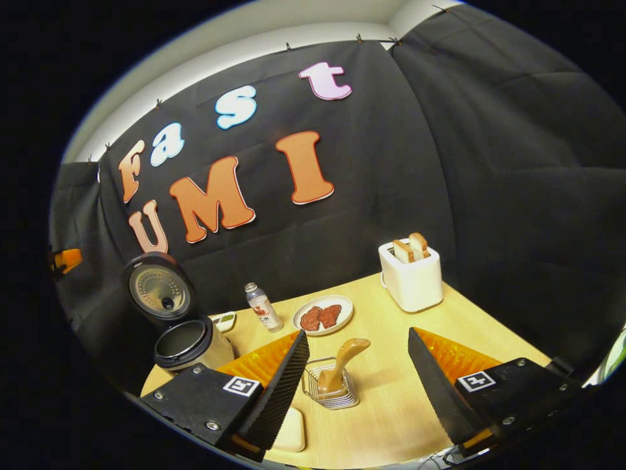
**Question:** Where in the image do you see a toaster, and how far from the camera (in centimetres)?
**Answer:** (413, 281), 43 centimetres

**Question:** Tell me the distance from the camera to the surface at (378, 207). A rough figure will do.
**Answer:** The distance from the camera to the surface at (378, 207) is 77 centimetres.

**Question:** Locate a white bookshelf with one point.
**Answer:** I can't see the white bookshelf here.

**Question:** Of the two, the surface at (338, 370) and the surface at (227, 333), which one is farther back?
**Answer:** When the surface at (338, 370) and the surface at (227, 333) are compared by camera distance, the farther is the surface at (227, 333).

